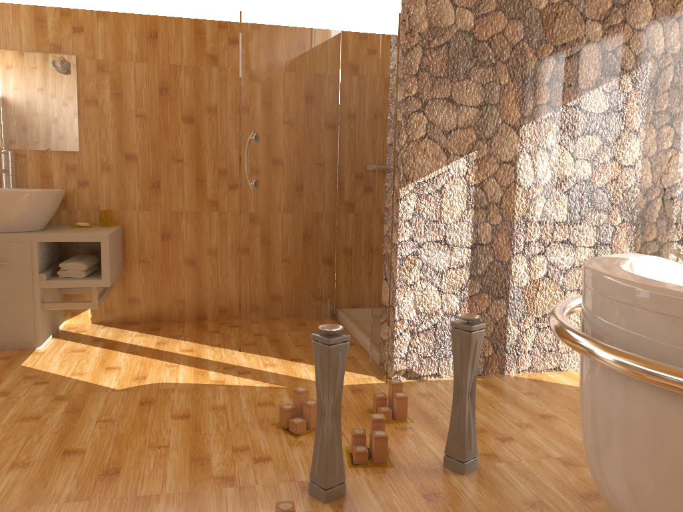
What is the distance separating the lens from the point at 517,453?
6.33 ft

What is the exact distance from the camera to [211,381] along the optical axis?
2.53 meters

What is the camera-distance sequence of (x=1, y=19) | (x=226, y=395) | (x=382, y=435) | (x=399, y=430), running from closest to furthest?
(x=382, y=435) < (x=399, y=430) < (x=226, y=395) < (x=1, y=19)

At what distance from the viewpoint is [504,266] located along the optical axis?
103 inches

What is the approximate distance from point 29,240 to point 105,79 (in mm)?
1022

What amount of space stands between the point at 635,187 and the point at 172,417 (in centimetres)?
223

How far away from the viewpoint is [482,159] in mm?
2514

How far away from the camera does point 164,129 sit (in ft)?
11.1

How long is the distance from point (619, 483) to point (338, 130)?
2.74 meters

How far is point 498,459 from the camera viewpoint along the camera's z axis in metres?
1.88

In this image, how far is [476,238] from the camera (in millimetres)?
2558

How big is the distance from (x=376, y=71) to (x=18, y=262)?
7.40 feet

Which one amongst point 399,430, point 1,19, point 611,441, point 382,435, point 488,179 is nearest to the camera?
point 611,441

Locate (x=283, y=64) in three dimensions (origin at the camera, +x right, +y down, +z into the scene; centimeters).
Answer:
(-30, -97, 299)

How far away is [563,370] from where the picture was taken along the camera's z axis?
274cm

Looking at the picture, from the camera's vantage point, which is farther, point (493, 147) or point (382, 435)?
point (493, 147)

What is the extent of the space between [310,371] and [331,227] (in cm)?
115

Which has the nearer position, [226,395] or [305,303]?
[226,395]

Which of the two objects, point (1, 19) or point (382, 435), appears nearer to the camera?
point (382, 435)

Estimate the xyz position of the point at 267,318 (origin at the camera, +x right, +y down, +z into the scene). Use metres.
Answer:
(-0.38, 0.32, 3.06)

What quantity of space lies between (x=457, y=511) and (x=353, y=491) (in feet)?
0.95

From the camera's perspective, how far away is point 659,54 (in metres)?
2.64

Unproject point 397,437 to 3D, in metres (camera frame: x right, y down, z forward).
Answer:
(0.19, 0.62, 2.03)
